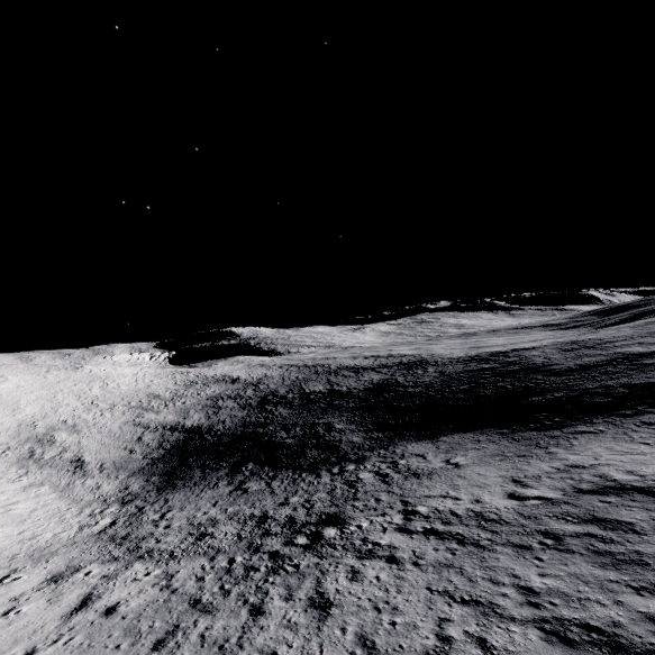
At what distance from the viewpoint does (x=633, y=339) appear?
47.3 m

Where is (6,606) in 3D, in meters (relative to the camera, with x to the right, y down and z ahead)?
(-13.94, 12.16, 15.55)

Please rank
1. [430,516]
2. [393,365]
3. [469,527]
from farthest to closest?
[393,365] > [430,516] > [469,527]

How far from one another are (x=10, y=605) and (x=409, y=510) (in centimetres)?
1816

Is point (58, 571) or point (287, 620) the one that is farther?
point (58, 571)

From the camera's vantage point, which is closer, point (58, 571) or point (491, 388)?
point (58, 571)

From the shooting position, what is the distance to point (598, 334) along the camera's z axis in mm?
64184

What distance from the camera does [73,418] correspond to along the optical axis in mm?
58736

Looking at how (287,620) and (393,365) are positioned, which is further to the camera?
(393,365)

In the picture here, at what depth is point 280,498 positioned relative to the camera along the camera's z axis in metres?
25.8

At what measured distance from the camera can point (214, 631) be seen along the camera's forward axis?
33.8 ft

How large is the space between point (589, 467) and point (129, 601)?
67.1 ft

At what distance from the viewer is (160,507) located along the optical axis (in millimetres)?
31147

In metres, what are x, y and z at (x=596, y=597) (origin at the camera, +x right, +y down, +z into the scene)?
(6.16, 6.22, 8.06)

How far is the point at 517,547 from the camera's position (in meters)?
11.2

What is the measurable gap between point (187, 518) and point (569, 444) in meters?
26.0

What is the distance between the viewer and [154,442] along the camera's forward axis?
52.2 metres

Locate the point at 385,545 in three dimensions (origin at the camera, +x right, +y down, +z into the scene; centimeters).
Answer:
(229, 860, 1390)

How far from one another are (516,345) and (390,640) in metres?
76.8

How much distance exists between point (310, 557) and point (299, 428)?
3259 centimetres

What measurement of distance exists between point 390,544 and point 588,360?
129 ft

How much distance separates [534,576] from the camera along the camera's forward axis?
9395 mm

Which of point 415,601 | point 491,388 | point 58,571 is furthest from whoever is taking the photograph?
point 491,388
